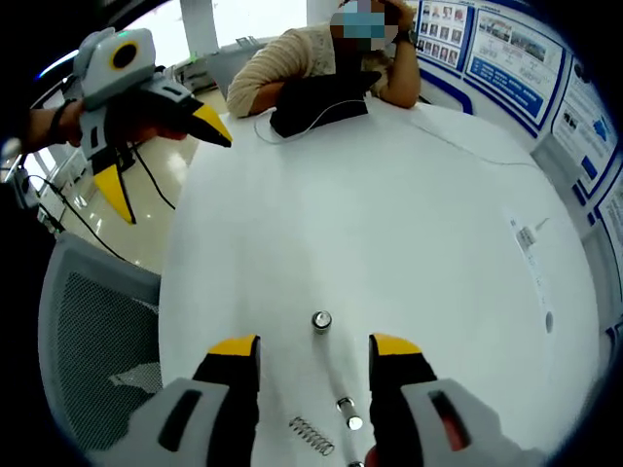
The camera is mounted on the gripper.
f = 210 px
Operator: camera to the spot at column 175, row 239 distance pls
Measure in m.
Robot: 0.246
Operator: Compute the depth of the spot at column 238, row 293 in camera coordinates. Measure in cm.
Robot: 21.0
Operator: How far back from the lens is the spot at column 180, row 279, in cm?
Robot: 21.6
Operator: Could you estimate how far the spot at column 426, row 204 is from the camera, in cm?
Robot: 27.1
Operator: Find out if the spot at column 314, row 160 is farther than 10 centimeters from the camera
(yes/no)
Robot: Yes.
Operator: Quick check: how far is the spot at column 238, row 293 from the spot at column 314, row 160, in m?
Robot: 0.236
